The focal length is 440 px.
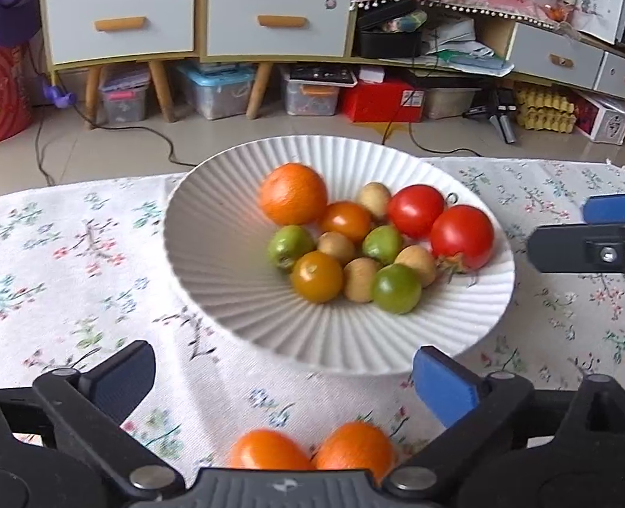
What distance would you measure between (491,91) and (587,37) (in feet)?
1.64

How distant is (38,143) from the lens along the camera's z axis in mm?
961

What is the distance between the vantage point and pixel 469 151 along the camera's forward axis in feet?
3.88

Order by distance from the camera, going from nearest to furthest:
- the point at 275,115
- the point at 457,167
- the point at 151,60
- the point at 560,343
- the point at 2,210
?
the point at 560,343 < the point at 2,210 < the point at 457,167 < the point at 151,60 < the point at 275,115

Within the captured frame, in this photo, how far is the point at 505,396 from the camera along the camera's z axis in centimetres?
8.8

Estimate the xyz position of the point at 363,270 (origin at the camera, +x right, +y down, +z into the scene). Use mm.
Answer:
(29, 9, 245)

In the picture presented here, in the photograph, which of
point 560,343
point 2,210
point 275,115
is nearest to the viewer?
point 560,343

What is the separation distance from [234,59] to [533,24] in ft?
3.03

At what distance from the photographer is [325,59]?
1.07 metres

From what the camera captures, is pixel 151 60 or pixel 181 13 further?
pixel 151 60

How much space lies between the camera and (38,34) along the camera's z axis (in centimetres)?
95.3

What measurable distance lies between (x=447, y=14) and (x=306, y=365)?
1.26 meters

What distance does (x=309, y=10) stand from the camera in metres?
0.97

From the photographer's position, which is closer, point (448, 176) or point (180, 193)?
point (180, 193)

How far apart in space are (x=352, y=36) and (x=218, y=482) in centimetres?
115.6

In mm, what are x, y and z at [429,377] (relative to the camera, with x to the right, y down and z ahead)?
(36, 37, 128)

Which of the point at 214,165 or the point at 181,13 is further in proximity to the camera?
the point at 181,13

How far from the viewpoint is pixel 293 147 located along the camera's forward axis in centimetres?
32.3

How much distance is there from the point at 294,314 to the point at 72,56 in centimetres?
98.7

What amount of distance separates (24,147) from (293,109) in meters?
0.74

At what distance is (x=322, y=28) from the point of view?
1009 millimetres

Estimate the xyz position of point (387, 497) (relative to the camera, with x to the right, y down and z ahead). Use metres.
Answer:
(0.012, 0.036, 0.058)

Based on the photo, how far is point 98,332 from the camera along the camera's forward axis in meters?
0.23
